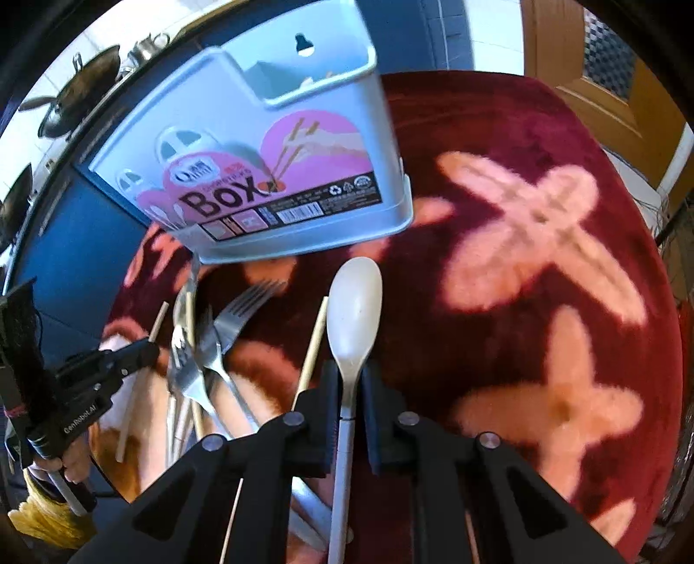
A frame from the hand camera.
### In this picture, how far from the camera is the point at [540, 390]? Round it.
10 cm

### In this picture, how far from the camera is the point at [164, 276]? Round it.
23 cm

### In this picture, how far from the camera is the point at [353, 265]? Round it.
14 cm

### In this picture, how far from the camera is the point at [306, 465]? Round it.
7 cm

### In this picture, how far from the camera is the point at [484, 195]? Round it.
15 cm

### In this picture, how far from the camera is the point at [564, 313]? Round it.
11 cm

